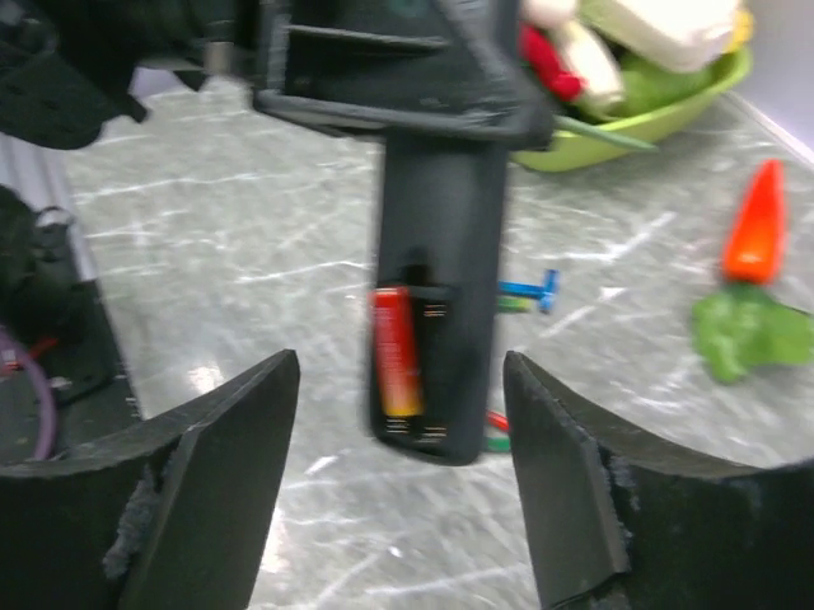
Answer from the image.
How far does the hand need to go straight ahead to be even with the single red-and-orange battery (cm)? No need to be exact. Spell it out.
One centimetre
